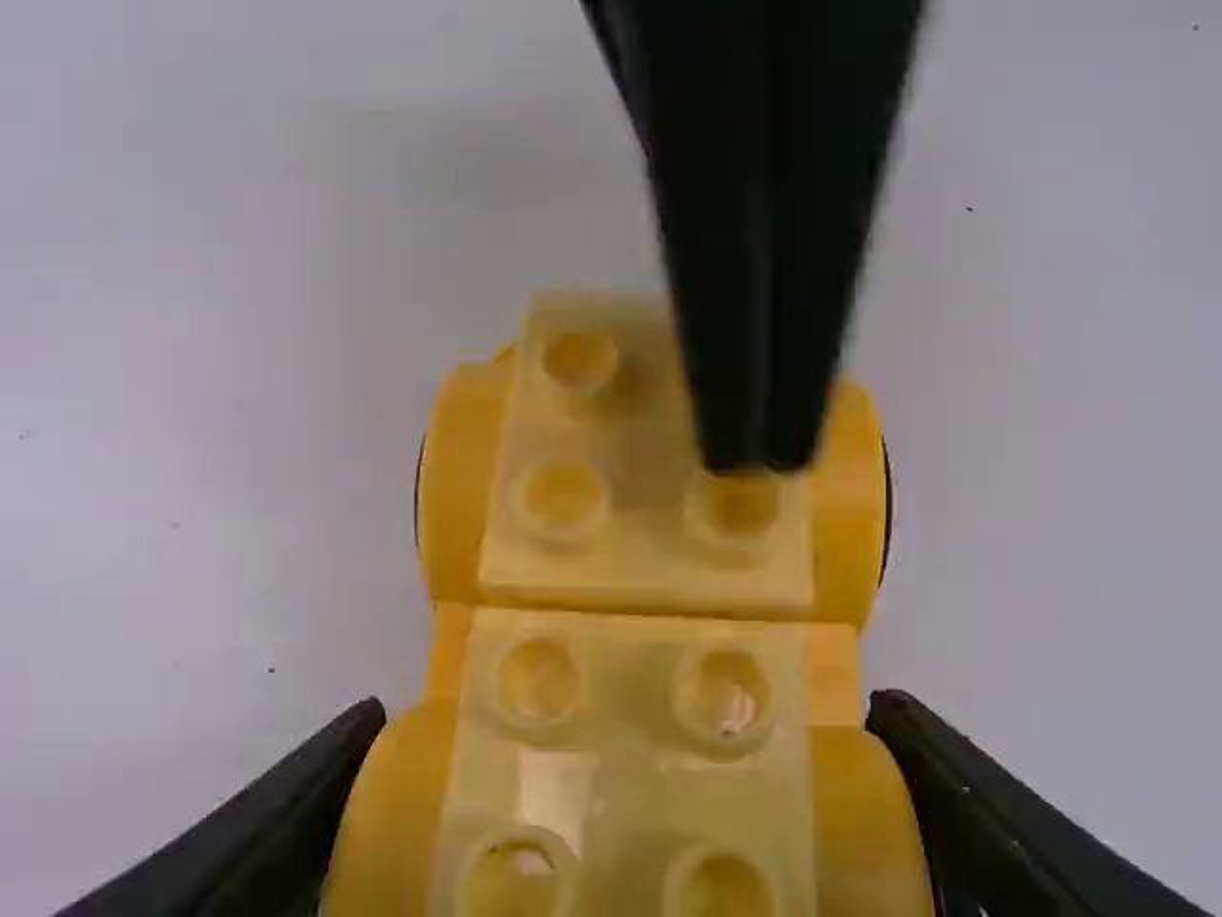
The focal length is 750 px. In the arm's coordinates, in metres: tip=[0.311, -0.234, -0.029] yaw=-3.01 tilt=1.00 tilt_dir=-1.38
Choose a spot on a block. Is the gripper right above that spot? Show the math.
Block: at (608, 520)
Where the gripper would land: (631, 736)
Gap right in the image ≈ 0.001 m
Gap up in the image ≈ 0.015 m
Image right, in the arm's axes = (cos(yaw), sin(yaw)) = (cos(-3.01), sin(-3.01)) = (-0.991, -0.131)
Image up, in the arm's axes = (-sin(yaw), cos(yaw)) = (0.131, -0.991)
Move = gap right × image right + gap up × image up = 0.001 × (-0.991, -0.131) + 0.015 × (0.131, -0.991) = (0.001, -0.015) m
Goal = tip + move = (0.311, -0.234) + (0.001, -0.015) = (0.312, -0.249) m
Length of the move = √(0.001² + (-0.015)²) = 0.015 m
Lined up (within 0.02 m)? 0.015 < 0.02, so yes
